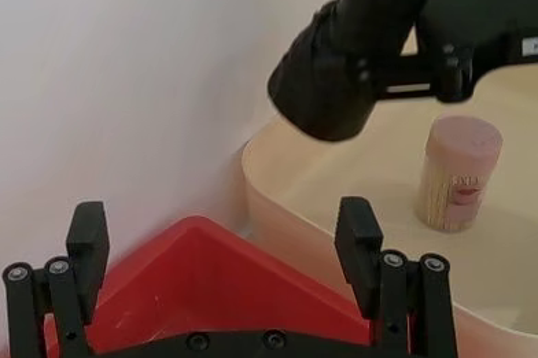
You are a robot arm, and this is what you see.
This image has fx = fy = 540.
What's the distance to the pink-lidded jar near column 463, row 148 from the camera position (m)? 0.391 m
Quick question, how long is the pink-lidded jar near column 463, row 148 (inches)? 3.7 in
